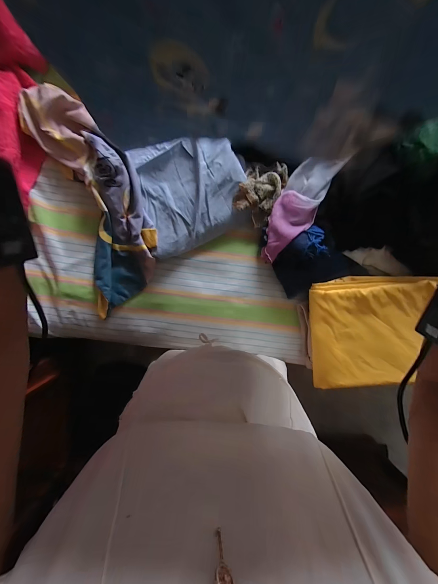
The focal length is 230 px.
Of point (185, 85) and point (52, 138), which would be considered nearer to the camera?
point (185, 85)

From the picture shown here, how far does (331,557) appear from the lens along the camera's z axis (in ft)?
0.536

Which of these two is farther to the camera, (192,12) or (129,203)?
(129,203)

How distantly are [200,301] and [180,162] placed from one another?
411 mm

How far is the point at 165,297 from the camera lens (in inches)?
28.17

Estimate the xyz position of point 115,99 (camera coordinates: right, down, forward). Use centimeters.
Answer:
(-15.0, -27.9, 33.2)

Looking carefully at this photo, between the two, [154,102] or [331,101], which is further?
[154,102]

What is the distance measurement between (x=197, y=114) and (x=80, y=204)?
1.541 ft

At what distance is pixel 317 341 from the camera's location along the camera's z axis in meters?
0.663

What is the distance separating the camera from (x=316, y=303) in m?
0.643

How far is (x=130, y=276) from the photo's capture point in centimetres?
68.1

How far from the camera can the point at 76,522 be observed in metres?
0.168

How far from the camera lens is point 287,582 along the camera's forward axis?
155 mm

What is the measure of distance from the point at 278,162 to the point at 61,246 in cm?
66.5

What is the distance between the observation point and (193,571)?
0.523 ft

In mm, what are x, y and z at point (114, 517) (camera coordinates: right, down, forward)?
(-79, 171, 173)

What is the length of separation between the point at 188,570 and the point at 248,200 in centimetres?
67.7

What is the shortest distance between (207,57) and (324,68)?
5.47 inches

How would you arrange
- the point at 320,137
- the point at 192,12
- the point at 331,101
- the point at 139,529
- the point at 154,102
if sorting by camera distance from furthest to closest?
the point at 320,137, the point at 154,102, the point at 331,101, the point at 192,12, the point at 139,529

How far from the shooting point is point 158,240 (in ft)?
2.112

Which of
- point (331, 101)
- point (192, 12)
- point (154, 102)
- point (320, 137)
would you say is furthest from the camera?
point (320, 137)

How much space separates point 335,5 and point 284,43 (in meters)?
0.054

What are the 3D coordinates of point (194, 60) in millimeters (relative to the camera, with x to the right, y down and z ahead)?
(-30, -288, 285)
